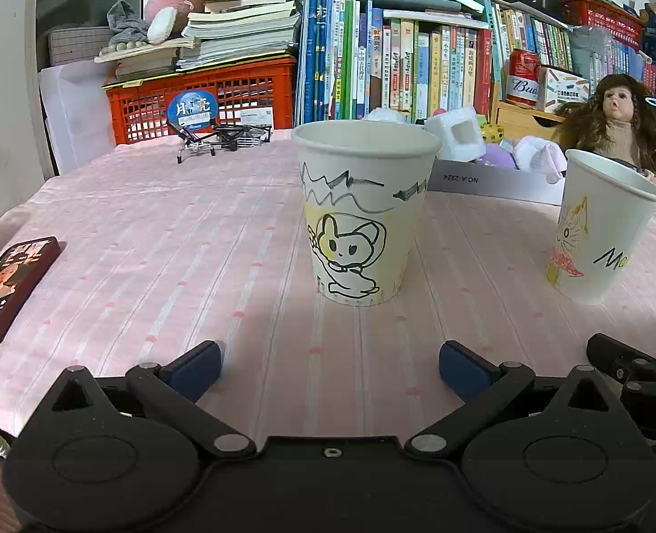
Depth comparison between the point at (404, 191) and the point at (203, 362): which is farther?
point at (404, 191)
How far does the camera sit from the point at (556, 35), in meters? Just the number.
0.461
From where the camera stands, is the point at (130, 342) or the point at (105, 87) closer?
point at (130, 342)
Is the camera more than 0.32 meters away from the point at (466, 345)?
no
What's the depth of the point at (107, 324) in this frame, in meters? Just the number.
0.165
